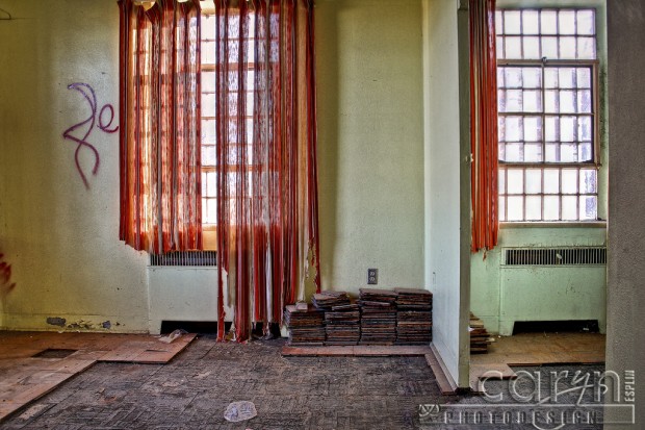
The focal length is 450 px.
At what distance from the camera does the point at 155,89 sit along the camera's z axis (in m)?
4.33

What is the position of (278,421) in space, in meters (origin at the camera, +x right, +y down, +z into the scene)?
(-0.27, 1.25, 2.75)

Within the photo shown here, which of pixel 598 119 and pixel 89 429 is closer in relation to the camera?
pixel 89 429

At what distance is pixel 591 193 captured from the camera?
14.9 ft

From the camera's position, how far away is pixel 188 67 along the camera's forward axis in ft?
14.1

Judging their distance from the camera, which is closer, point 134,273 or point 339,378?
point 339,378

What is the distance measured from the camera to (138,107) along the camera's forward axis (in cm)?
434

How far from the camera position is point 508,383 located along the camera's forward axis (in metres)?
3.28

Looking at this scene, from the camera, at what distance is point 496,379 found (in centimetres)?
334

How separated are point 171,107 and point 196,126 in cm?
30

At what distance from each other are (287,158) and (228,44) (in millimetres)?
1223

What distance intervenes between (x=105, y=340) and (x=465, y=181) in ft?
11.7

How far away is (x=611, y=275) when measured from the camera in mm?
1835

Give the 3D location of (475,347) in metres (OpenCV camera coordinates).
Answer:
(1.31, 1.13, 3.85)

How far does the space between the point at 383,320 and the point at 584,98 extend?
2.99 meters

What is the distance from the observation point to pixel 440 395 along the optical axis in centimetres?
310

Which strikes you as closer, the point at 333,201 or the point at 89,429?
the point at 89,429

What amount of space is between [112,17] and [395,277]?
378 cm

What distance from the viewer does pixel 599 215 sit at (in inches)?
178

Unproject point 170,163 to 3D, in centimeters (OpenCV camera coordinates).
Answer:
(-147, -49, 434)

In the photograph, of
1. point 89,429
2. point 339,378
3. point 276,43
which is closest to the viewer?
point 89,429

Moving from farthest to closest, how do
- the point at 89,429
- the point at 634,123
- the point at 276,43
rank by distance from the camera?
the point at 276,43, the point at 89,429, the point at 634,123

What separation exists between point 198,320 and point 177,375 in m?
0.99
